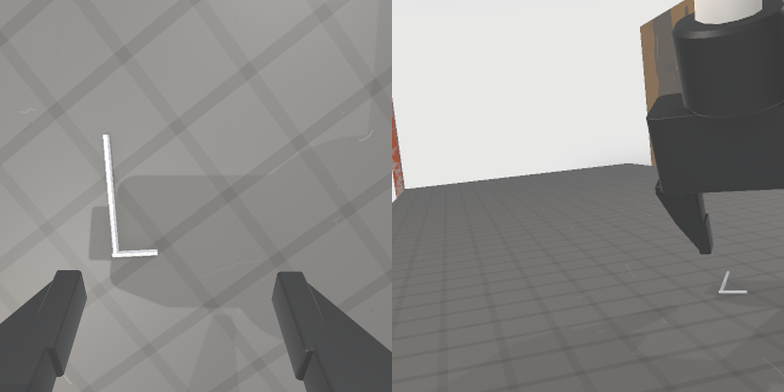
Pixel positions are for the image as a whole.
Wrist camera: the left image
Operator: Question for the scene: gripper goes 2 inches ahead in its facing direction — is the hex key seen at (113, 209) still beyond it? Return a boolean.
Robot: false
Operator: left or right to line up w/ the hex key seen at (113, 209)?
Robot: left
